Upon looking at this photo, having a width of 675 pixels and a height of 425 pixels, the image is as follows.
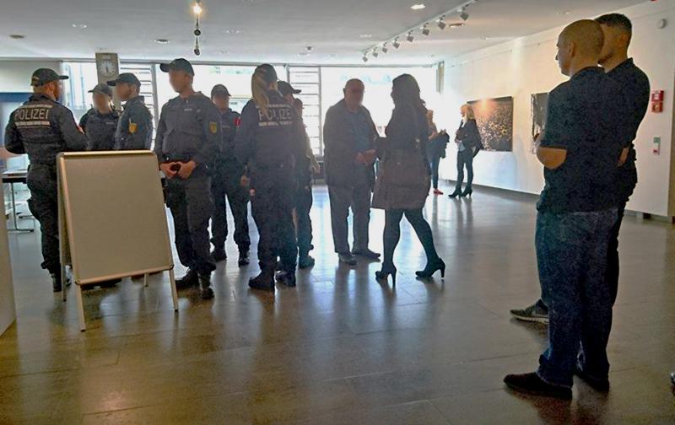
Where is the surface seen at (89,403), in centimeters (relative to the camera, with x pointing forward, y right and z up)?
(244, -112, -87)

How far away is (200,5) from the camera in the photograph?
7117mm

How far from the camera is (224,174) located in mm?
4867

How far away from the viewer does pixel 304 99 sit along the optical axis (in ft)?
46.1

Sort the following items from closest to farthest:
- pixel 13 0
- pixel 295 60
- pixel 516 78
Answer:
pixel 13 0 → pixel 516 78 → pixel 295 60

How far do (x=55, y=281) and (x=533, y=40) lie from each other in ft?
27.9

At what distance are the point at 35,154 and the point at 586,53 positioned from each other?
3770 mm

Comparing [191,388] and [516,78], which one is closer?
[191,388]

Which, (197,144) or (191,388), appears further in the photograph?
(197,144)

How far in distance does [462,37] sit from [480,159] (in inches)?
107

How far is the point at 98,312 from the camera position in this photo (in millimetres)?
3682

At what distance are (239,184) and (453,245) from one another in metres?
2.32

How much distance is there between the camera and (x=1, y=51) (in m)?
10.8

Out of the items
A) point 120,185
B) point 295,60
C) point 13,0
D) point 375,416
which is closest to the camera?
point 375,416

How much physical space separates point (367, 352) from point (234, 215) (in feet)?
8.22

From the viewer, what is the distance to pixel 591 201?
2.24m

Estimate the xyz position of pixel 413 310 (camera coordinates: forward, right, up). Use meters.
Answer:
(3.58, 0.50, -0.66)

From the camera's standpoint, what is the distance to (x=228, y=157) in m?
4.84

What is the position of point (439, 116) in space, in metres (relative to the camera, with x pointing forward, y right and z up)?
(13.62, 2.58, 2.43)

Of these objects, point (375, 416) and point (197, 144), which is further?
point (197, 144)

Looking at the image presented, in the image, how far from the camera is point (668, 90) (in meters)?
6.82

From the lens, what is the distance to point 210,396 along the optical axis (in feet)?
8.14

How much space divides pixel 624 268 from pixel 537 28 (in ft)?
18.6
